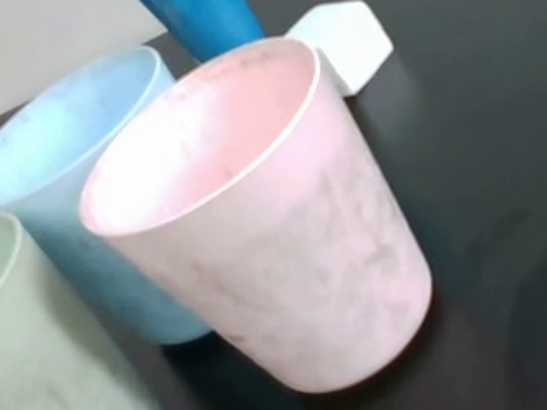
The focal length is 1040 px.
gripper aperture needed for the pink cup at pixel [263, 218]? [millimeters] 57 millimeters
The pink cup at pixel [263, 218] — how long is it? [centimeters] 8.9 centimeters
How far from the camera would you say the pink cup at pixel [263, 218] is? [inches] 8.8 inches
